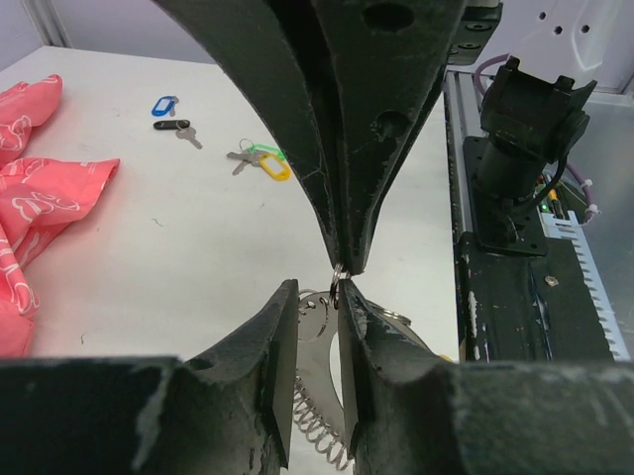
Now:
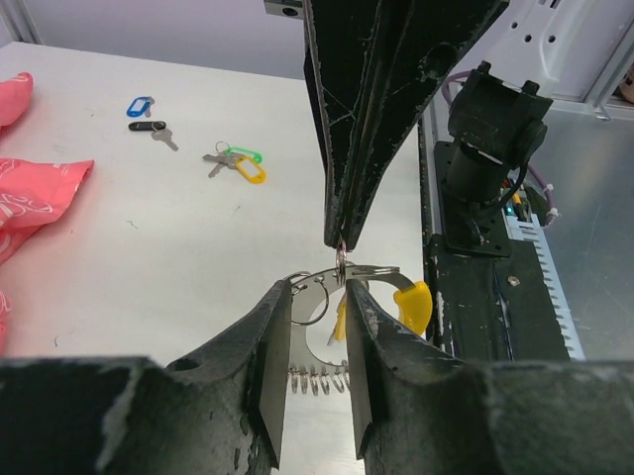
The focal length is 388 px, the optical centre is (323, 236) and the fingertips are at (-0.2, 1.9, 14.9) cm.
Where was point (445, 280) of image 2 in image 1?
[477, 280]
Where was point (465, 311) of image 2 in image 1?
[499, 312]
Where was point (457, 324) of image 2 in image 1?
[491, 325]
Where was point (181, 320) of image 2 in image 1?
[207, 319]
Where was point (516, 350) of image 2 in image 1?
[556, 354]
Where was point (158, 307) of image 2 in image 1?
[184, 305]
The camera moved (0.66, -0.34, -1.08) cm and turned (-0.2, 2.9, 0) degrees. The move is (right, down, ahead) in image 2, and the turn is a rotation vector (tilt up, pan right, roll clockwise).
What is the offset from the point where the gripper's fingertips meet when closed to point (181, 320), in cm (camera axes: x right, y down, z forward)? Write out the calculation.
In image 1: (207, 319)
Lens distortion: small
Corrected for the turn = (207, 319) rotated by (0.2, -2.9, 0) degrees = (185, 319)
Parallax in x = 185 - 181 = 4 px, too small to triangulate
Depth by eye ≈ 33.5 cm
Right of the camera = (x - centre x) × depth / focal length = (181 - 323) × 33.5 / 388 = -12.3 cm
Down from the camera = (y - centre y) × depth / focal length = (320 - 236) × 33.5 / 388 = 7.3 cm
Offset = (right, down, depth) - fingertips = (-12.3, 7.3, 33.5) - (-0.2, 1.9, 14.9) = (-12.1, 5.4, 18.6) cm
Would closing now pinch that exact spot? no
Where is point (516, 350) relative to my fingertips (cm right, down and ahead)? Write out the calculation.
In image 1: (556, 354)
Lens distortion: small
Corrected for the turn = (556, 354) rotated by (0.2, -2.9, 0) degrees = (530, 349)
Parallax in x = 530 - 516 = 14 px
Pixels from centre = 530 - 323 = 207 px
Depth = (focal length × move right - pixels from centre × move ahead) / parallax = (388 × 0.66 - 207 × (-1.08)) / 14 = (256.08 - (-223.56)) / 14 = 479.64 / 14 = 34.3 cm
Right of the camera ≈ 17.3 cm
Down from the camera ≈ 10.2 cm
Offset = (right, down, depth) - fingertips = (17.3, 10.2, 34.3) - (-0.2, 1.9, 14.9) = (17.5, 8.3, 19.4) cm
Would closing now pinch that exact spot? no
